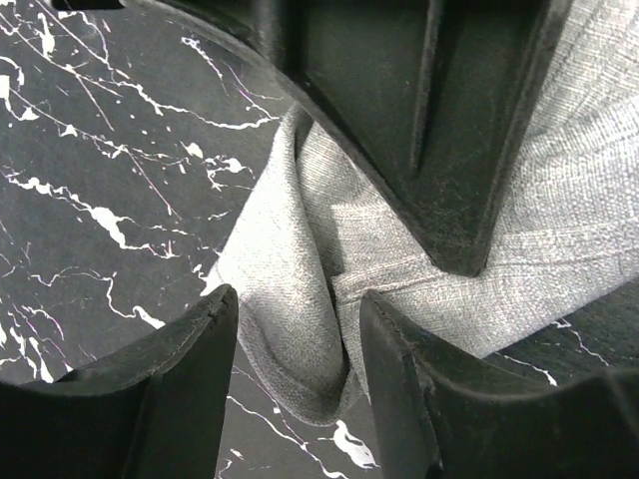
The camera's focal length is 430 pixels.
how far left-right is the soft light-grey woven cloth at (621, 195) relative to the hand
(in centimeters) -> 8.0 to the right
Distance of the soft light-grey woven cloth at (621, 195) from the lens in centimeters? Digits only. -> 10.4
